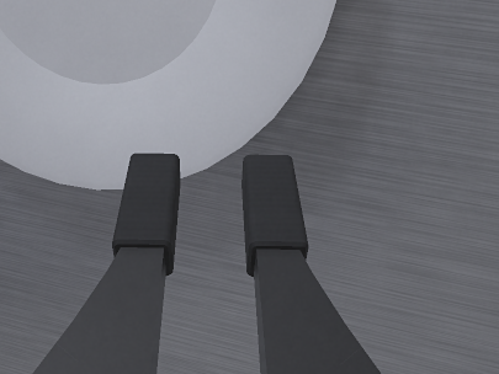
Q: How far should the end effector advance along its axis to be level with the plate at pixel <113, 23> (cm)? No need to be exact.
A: 9cm.
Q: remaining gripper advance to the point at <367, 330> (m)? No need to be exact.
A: 0.03m.
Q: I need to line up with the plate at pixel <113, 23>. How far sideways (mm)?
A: Left 34mm.
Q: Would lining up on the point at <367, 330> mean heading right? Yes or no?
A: Yes.
